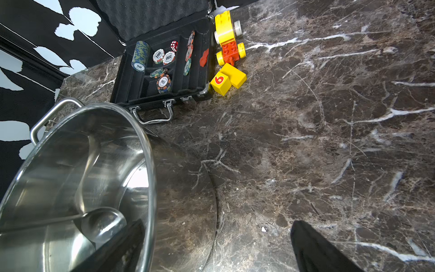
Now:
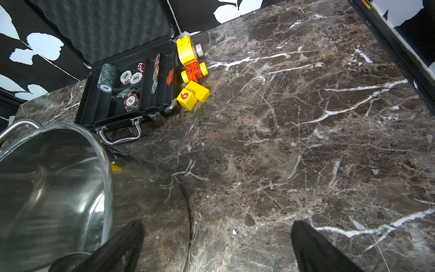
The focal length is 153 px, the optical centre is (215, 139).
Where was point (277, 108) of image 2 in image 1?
[326, 101]
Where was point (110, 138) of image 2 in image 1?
[142, 118]
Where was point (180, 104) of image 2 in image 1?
[213, 88]
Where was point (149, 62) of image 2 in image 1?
[183, 41]
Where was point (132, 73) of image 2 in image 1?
[165, 51]
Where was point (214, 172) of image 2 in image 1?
[246, 165]
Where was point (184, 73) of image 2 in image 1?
[220, 54]
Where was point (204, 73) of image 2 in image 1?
[242, 55]
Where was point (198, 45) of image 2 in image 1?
[237, 23]
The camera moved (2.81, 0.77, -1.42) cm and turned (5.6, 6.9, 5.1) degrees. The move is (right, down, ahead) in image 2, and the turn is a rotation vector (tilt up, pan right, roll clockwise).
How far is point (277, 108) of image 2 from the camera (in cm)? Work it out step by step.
Match in image 1: (326, 101)
Lens distortion: small
With the camera's turn undone = (326, 101) rotated by (-5.6, -6.9, -5.1) degrees = (295, 111)
Parallax in x = 295 - 277 = 18 px
Pixels from centre = 295 - 215 = 80 px
Depth = (focal length * move right - pixels from centre * move ahead) / parallax = (153 * 2.81 - 80 * (-1.42)) / 18 = (429.93 - (-113.6)) / 18 = 543.53 / 18 = 30.2 cm
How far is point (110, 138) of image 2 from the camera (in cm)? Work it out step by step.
Match in image 1: (142, 118)
Lens distortion: small
With the camera's turn undone = (142, 118) rotated by (-5.6, -6.9, -5.1) degrees = (117, 140)
Parallax in x = 117 - 110 = 7 px, too small to triangulate
Estimated depth ≈ 38.7 cm
